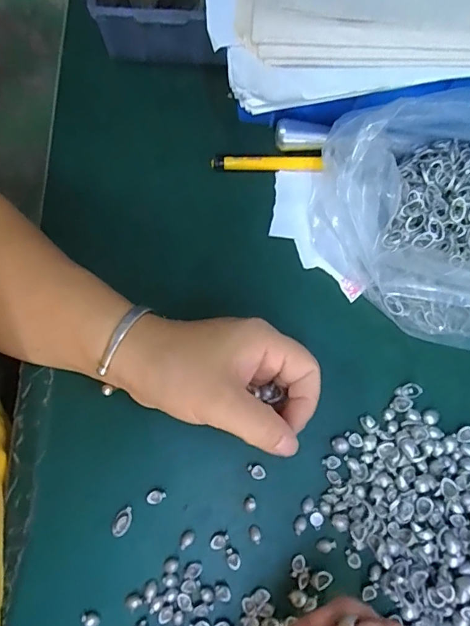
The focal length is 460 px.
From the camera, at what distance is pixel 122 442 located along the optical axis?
29.8cm

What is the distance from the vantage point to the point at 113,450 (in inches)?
11.71

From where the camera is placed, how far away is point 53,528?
0.960ft

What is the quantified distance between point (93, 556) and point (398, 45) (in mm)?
337

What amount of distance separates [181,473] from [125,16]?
0.971ft

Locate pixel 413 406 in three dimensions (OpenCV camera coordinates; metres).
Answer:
(0.119, 0.062, 0.307)

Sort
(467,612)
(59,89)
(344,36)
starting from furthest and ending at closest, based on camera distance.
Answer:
1. (59,89)
2. (467,612)
3. (344,36)

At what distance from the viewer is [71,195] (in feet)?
1.090

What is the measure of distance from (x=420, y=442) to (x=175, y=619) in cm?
18.5

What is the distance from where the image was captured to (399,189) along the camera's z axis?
302 millimetres

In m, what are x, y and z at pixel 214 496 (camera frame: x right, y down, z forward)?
(-0.013, 0.116, 0.297)

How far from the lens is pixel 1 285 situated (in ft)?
0.862

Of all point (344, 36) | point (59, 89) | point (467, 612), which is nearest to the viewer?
point (344, 36)

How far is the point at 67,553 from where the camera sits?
0.290 meters

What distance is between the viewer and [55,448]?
299 millimetres

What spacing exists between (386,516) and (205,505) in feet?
0.374

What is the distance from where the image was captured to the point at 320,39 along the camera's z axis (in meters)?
0.237

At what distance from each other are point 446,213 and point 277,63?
5.77 inches

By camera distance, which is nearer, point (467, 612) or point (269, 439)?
point (269, 439)

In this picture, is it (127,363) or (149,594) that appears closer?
(127,363)

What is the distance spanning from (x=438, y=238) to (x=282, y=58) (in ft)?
0.493

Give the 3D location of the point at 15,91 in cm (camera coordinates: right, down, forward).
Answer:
(-54.2, -54.8, 115.1)
